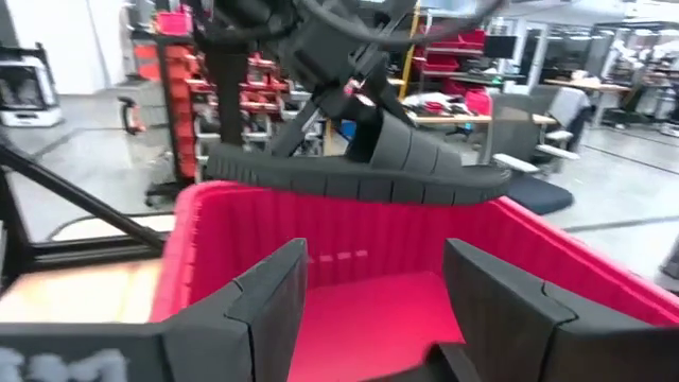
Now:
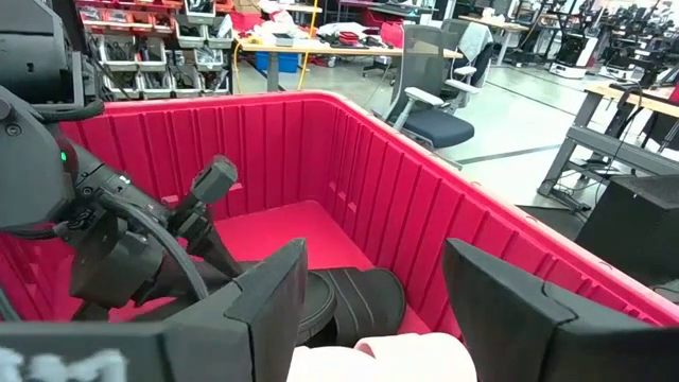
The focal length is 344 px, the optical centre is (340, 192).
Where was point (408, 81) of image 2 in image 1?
[497, 147]
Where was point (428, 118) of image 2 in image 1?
[519, 185]
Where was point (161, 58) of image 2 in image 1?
[266, 130]
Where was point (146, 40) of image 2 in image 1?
[256, 116]
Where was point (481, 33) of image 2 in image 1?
[574, 97]
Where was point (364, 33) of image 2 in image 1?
[448, 102]
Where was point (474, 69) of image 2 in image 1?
[570, 134]
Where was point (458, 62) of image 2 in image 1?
[551, 127]
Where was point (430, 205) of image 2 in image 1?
hidden
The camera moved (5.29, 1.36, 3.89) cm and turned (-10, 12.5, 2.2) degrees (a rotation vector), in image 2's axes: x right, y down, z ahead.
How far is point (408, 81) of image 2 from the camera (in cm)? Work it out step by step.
Same point in image 1: (497, 147)
Lens distortion: small
Without the rotation = (497, 147) rotated by (10, -12.5, -2.2) degrees = (415, 85)
Parallax in x = 415 − 408 = 7 px, too small to triangulate
Depth ≈ 227.9 cm
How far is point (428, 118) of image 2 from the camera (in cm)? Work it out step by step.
Same point in image 1: (519, 185)
Lens distortion: small
Without the rotation = (519, 185) rotated by (10, -12.5, -2.2) degrees = (433, 122)
Parallax in x = 433 − 428 = 5 px, too small to triangulate
Depth ≈ 228.3 cm
